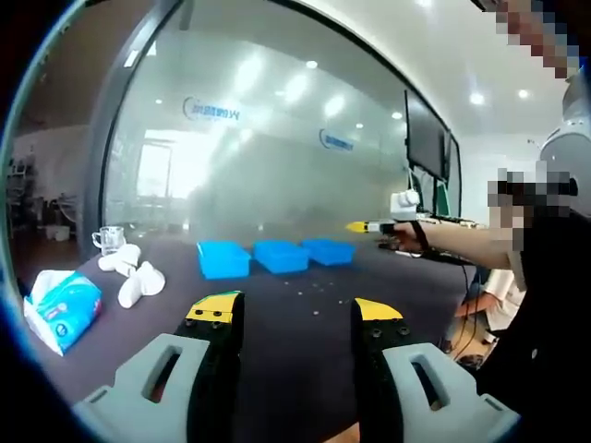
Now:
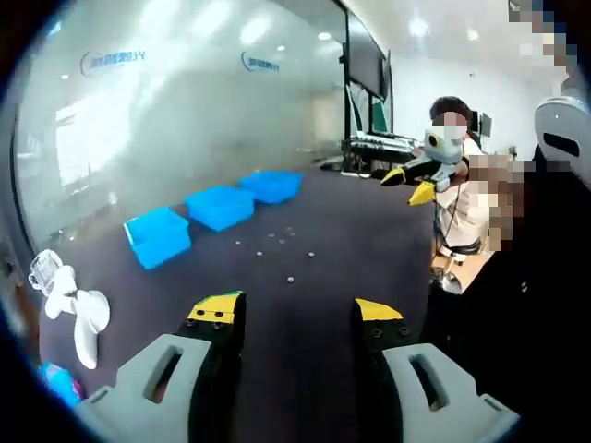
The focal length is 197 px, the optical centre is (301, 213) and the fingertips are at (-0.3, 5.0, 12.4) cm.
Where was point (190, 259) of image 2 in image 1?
[244, 283]
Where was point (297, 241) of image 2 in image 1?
[334, 292]
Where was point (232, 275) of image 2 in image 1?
[272, 302]
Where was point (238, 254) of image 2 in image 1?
[284, 290]
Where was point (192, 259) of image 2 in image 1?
[246, 284]
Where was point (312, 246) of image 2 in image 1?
[345, 297]
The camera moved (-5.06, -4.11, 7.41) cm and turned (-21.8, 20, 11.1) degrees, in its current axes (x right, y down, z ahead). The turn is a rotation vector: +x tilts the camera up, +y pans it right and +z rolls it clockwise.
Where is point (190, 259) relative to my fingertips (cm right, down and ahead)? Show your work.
Match in image 1: (244, 283)
Lens distortion: noticeable, but triangulation still works here
Without the rotation = (244, 283) rotated by (21.8, -20, -11.1) degrees = (175, 227)
Shift in y = 227 - 259 = -32 px
Pixels from centre = 227 - 213 = 14 px
Depth = (focal length * move down - pixels from centre * move ahead) / shift = (197 * (-4.11) - 14 * 7.41) / (-32) = (-809.67 - 103.74) / (-32) = -913.41 / (-32) = 28.5 cm
Right of the camera: about -18.5 cm
Down from the camera: about 7.7 cm
From the fingertips = (right, down, depth) - fingertips = (-18.5, 7.7, 28.5) - (-0.3, 5.0, 12.4) = (-18.2, 2.7, 16.1) cm
Between the fingers? no
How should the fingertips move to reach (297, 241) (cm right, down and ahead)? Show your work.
Match in image 1: (334, 292)
Lens distortion: too large to triangulate
Depth by eye: about 35.0 cm
Right of the camera = (x - centre x) * depth / focal length = (297 - 301) * 35.0 / 197 = -0.7 cm
Down from the camera = (y - centre y) * depth / focal length = (241 - 213) * 35.0 / 197 = 5.0 cm
From the fingertips = (right, down, depth) - fingertips = (-0.7, 5.0, 35.0) - (-0.3, 5.0, 12.4) = (-0.4, 0.0, 22.6) cm
Between the fingers? no
